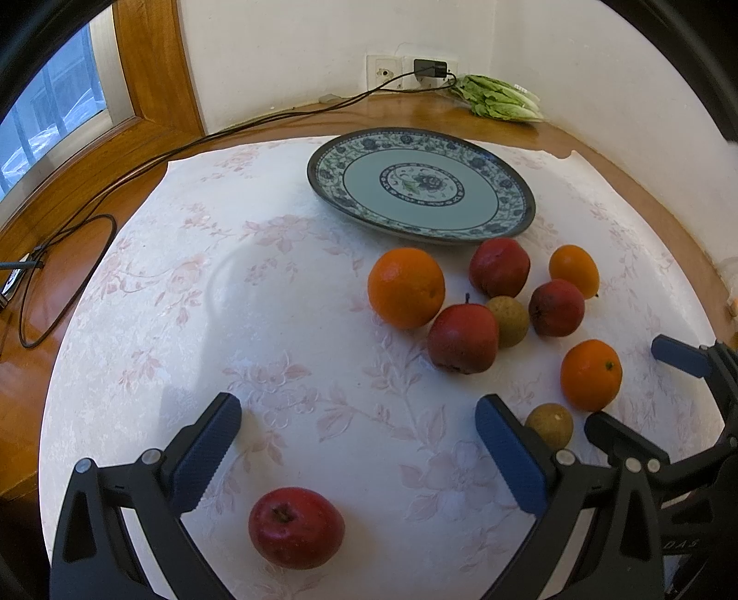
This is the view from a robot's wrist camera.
Q1. Looking at the gripper camera image, is the orange at (406, 284) narrower than 50 mm?
A1. Yes.

Q2. which way should the pale floral cloth at (234, 282) move sideways to be horizontally centered in the image? one word please.
A2. Right.

Q3. Keeping the orange at (406, 284) where it is, which way must the pale floral cloth at (234, 282) be moved to reach it, right or left?
A3. Right.

